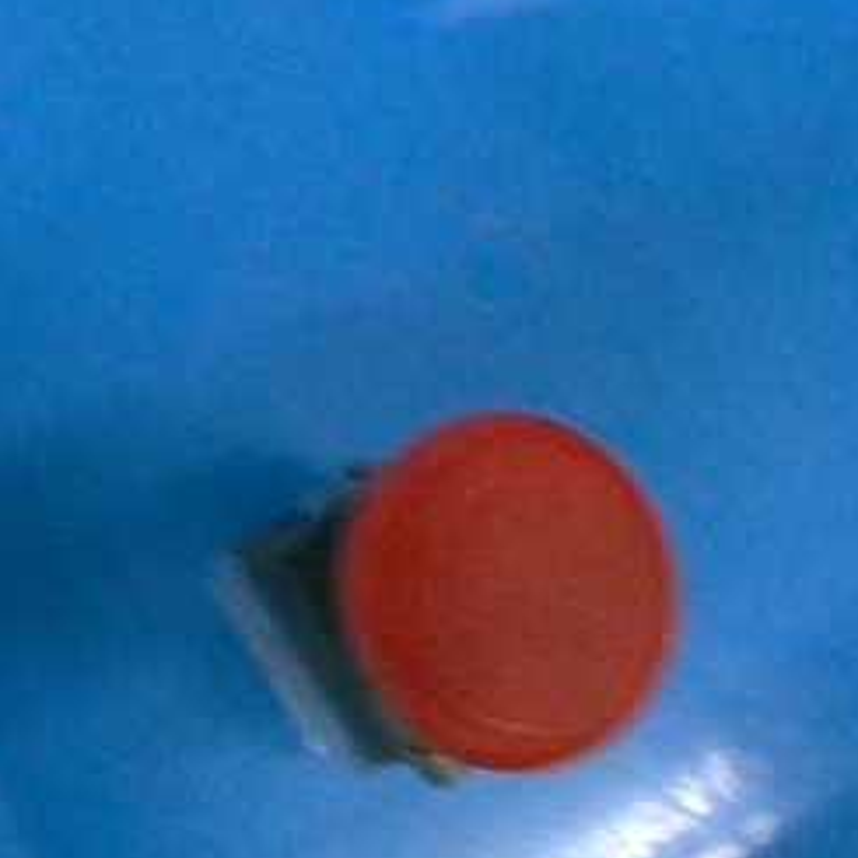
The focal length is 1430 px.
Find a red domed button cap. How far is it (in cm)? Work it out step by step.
Pixel: (506, 565)
Endpoints: (409, 444), (606, 738)
Span in the image = sqrt((606 - 409)**2 + (738 - 444)**2) = 354 px
Actual span ~ 3.7 cm
Distance from the camera = focal length * actual span / span in the image = 1430 * 3.7 / 354 = 14.9 cm
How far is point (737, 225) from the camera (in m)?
0.265
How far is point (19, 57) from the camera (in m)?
0.236
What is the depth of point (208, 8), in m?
0.248
